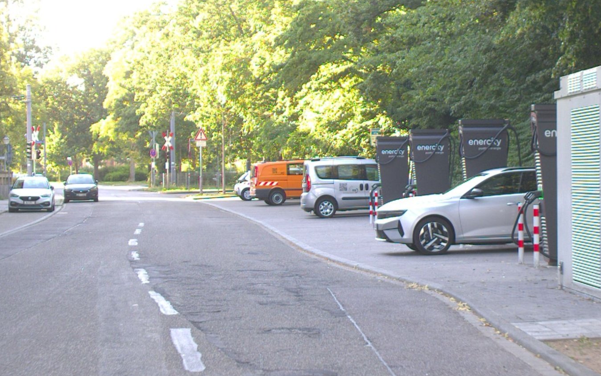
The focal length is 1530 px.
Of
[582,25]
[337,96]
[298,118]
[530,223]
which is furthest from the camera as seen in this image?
[298,118]

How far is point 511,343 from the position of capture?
13.3 metres

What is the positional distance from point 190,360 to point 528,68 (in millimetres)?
28547

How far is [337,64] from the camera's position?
2528 inches

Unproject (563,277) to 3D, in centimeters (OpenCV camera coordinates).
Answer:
(345, 116, 2007)

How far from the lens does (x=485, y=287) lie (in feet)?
61.5

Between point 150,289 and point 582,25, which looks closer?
point 150,289

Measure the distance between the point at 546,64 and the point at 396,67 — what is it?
11.0m

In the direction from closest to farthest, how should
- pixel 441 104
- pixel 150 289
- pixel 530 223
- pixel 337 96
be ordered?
1. pixel 150 289
2. pixel 530 223
3. pixel 441 104
4. pixel 337 96

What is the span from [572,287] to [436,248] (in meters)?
7.95

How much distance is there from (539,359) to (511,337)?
1.51 metres

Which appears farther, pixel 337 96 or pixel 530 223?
pixel 337 96

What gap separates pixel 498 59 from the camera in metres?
39.0

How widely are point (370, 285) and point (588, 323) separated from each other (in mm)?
6075

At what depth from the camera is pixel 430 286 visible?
19.9m

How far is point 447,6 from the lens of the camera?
4030cm

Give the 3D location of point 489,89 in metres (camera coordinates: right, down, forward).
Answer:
(5.17, -2.68, 41.81)

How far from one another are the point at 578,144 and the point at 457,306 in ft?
8.51

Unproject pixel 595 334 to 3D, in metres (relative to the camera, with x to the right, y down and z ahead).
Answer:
(2.60, 1.28, 13.41)

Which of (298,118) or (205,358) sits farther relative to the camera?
(298,118)

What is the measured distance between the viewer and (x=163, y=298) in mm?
17548

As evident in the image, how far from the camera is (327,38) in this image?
195 ft

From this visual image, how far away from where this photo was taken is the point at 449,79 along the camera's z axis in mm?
42767
